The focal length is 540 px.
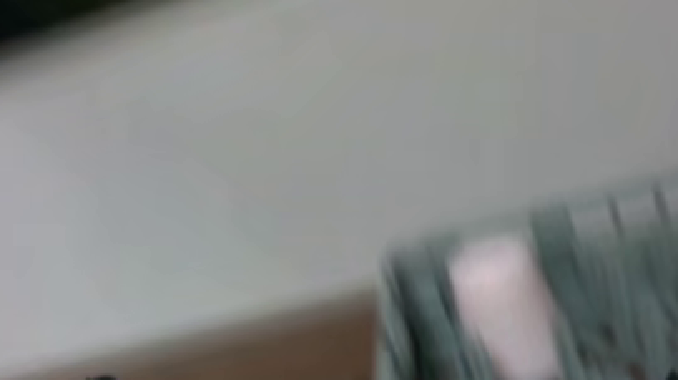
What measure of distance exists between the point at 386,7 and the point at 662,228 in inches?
13.52

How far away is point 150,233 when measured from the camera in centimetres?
67.2

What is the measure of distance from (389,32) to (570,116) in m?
0.216

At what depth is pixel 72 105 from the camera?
0.644 metres

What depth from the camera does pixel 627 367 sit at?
357mm

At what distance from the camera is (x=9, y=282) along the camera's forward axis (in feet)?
2.343

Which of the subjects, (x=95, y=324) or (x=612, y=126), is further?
(x=95, y=324)

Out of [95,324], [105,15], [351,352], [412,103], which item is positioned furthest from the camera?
[95,324]

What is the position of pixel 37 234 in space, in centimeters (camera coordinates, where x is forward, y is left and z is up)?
(69.2, 37.1, -5.7)

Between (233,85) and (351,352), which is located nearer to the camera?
(351,352)

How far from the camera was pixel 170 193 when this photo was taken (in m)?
0.655

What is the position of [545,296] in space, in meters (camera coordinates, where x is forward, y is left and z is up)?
(0.345, -0.138, -0.071)

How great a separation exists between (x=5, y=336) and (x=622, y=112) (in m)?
0.816

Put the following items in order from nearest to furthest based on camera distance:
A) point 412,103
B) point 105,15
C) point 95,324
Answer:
point 412,103 → point 105,15 → point 95,324

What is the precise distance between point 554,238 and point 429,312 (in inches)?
5.08

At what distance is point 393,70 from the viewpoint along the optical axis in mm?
586

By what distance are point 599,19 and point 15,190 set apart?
0.694 m

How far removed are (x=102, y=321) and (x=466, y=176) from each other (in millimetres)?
499

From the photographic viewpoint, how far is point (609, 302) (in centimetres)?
42.9

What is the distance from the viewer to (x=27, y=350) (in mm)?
737

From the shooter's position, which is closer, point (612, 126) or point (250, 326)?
point (612, 126)

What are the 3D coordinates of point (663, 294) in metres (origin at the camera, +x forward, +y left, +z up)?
(0.405, -0.259, -0.083)

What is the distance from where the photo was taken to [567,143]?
582 mm
